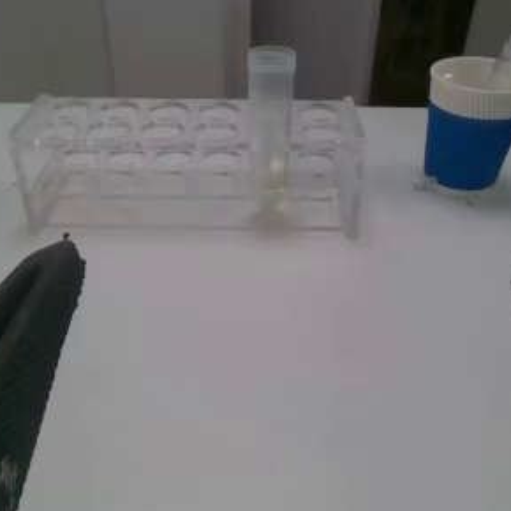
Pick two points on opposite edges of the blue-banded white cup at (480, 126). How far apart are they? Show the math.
Real span ≈ 10.0 cm
Edges: (476, 189), (485, 59)
Span in pixels = √((485 − 476)² + (189 − 59)²) = 130 px
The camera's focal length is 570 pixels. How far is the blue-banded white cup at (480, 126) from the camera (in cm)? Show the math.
Depth = focal length × real span ÷ span in pixels = 570 × 10.0 ÷ 130 = 43.8 cm
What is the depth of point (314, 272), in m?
0.38
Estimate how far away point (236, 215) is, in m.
0.42
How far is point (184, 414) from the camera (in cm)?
28.9
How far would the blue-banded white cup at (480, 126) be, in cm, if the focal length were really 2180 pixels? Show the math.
Depth = focal length × real span ÷ span in pixels = 2180 × 10.0 ÷ 130 = 167.7 cm
